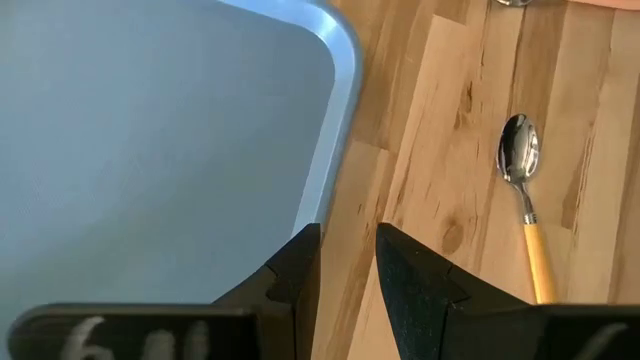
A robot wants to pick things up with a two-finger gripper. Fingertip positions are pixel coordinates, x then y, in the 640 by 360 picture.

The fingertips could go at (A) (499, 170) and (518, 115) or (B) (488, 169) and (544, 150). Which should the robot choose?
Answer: B

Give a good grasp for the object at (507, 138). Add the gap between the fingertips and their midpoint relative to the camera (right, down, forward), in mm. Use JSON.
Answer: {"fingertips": [[478, 159], [548, 142]], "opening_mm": 74, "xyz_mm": [177, -30, 298]}

